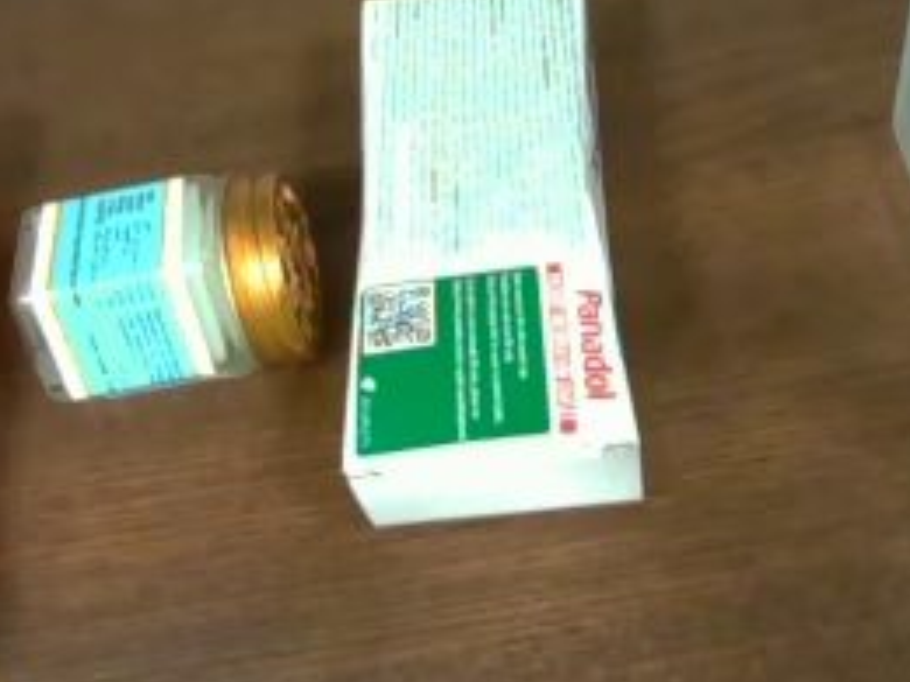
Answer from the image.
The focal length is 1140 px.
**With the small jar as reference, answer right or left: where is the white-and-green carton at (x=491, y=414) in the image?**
right

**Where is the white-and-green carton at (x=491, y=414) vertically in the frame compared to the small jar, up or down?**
down

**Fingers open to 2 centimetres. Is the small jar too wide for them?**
yep

